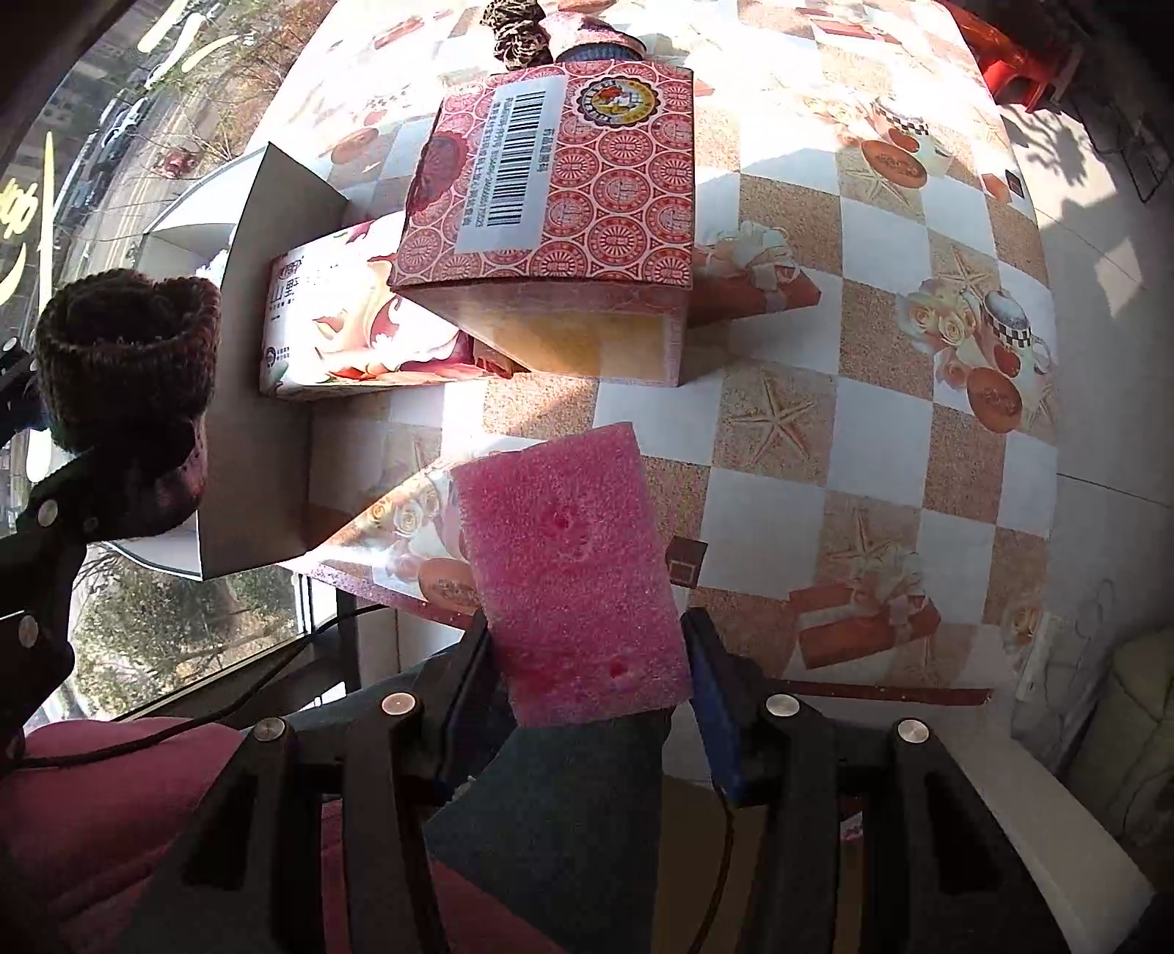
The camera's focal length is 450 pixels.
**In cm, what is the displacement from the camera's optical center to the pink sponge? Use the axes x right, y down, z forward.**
-0.6, 1.1, 10.6

